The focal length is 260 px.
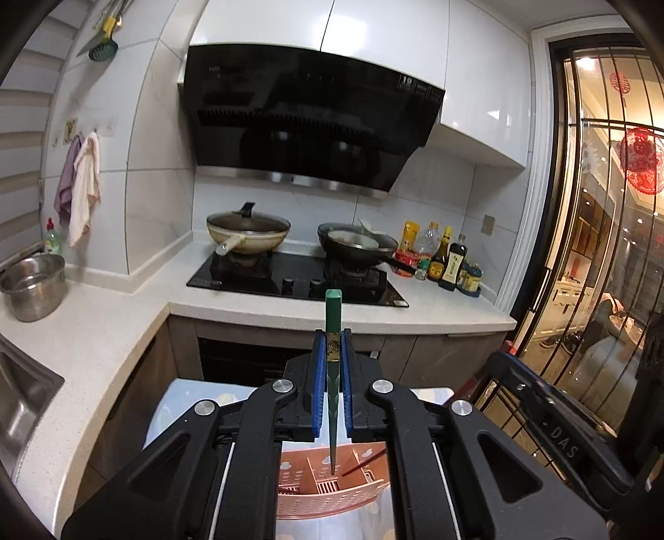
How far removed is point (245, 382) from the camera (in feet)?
2.52

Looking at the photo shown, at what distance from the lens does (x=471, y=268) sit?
111.6cm

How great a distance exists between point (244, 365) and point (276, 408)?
0.77 m

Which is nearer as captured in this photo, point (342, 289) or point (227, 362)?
point (227, 362)

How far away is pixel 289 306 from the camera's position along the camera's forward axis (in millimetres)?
739

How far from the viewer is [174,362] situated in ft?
2.26

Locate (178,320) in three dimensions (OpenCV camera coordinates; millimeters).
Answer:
(-452, 148, 641)

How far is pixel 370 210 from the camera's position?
4.012 feet

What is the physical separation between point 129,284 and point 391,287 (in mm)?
935

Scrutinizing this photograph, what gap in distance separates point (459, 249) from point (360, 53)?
0.90 m

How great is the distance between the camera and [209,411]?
0.198ft

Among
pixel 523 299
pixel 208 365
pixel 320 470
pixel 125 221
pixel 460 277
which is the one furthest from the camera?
pixel 460 277

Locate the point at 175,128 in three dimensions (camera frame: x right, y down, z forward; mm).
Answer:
(-561, -503, 682)

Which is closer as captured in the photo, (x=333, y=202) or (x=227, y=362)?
(x=227, y=362)

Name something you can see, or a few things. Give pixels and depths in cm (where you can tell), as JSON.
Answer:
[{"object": "pink perforated utensil holder", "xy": [328, 494]}, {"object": "steel pot", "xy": [33, 287]}, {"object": "brown chopstick", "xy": [365, 463], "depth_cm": 26.3}, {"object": "barred glass door", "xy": [602, 249]}, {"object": "L-shaped counter", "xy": [104, 328]}, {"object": "green chopstick", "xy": [332, 328]}]

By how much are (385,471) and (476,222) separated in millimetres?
1301

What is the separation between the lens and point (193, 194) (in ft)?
3.42

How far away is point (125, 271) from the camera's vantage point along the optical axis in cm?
56.4
